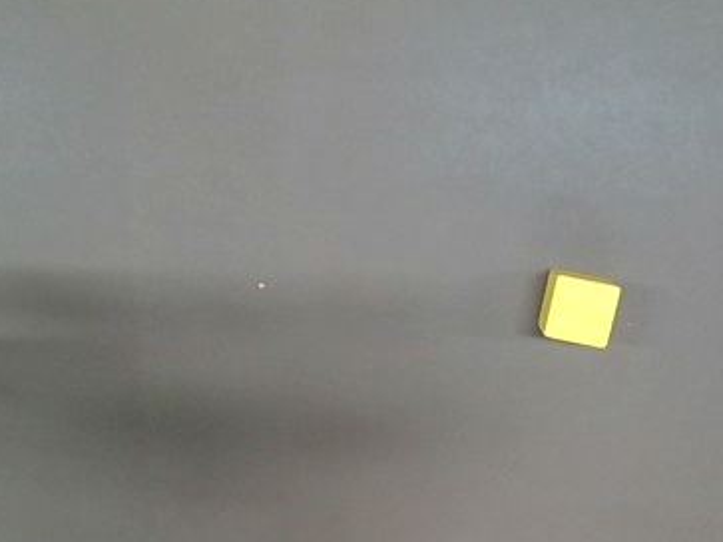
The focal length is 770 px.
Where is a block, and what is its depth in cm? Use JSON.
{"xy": [580, 303], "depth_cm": 58.8}
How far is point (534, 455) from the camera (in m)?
0.670
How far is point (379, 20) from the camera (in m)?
0.590
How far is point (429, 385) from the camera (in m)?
0.658
